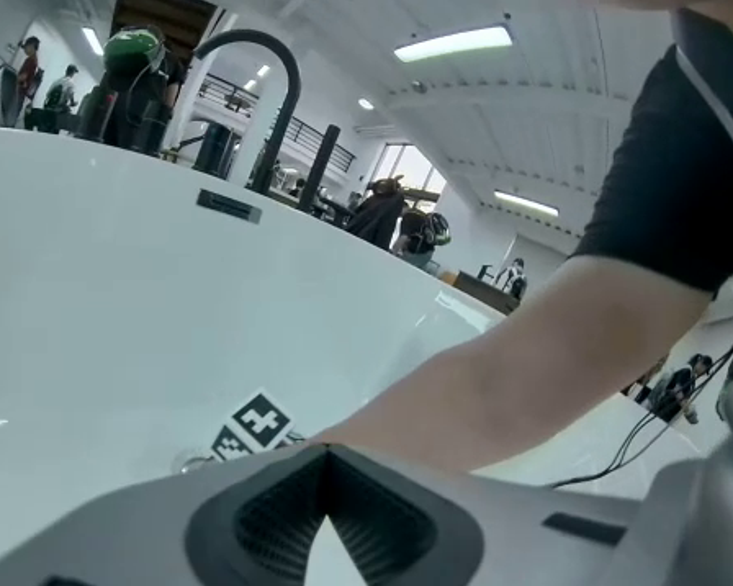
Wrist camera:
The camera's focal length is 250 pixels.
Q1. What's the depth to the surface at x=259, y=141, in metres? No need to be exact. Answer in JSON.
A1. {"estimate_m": 2.41}

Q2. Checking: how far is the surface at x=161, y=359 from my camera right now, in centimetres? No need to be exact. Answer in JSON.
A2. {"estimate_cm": 31}

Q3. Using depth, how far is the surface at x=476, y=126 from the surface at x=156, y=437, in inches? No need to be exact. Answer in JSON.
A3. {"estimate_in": 166}

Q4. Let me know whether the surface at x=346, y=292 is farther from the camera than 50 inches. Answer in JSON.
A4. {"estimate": false}

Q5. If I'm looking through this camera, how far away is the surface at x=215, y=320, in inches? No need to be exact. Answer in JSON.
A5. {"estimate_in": 15}

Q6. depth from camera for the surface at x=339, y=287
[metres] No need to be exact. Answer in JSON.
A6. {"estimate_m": 0.53}

